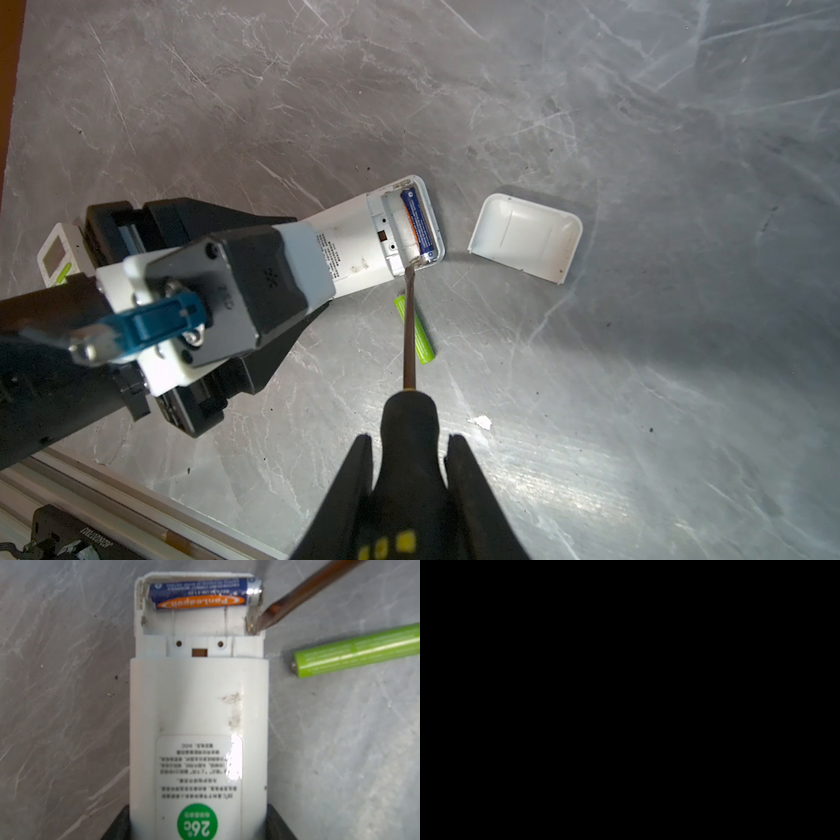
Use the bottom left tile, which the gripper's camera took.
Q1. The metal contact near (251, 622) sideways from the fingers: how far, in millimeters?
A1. Around 23 mm right.

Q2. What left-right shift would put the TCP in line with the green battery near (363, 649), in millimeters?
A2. 60 mm right to line up with the green battery near (363, 649).

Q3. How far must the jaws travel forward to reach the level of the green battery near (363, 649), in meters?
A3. Still 0.014 m.

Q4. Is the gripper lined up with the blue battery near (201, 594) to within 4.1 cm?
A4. No

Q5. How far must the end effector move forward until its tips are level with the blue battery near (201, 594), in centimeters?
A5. 3.1 cm more.

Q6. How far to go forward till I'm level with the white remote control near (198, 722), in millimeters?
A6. I'd say 6 mm.

